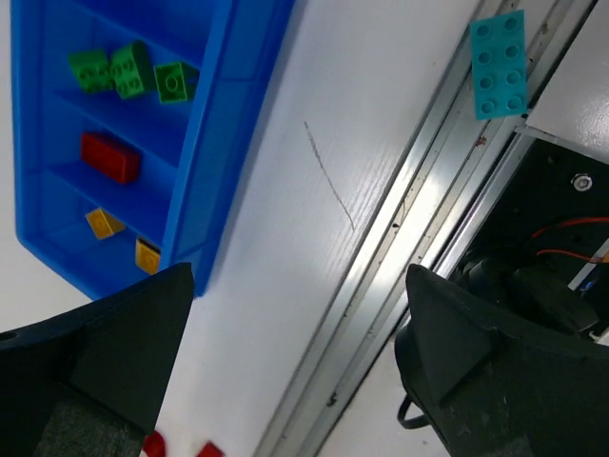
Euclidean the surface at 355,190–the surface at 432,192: 6.3 centimeters
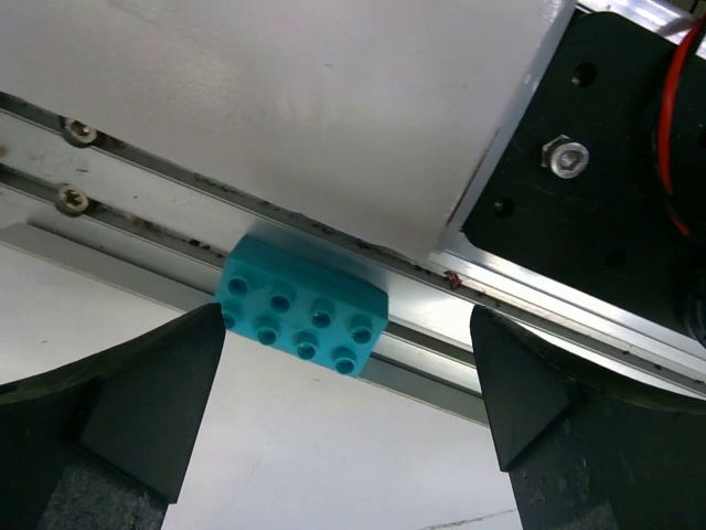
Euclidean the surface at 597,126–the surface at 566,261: 4.2 centimeters
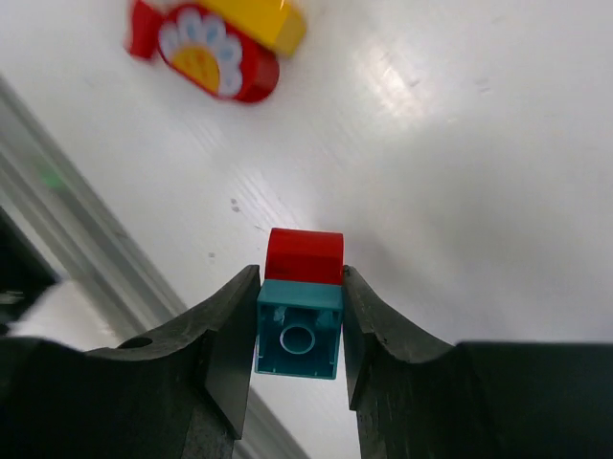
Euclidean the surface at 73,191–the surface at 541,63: 31.9 centimeters
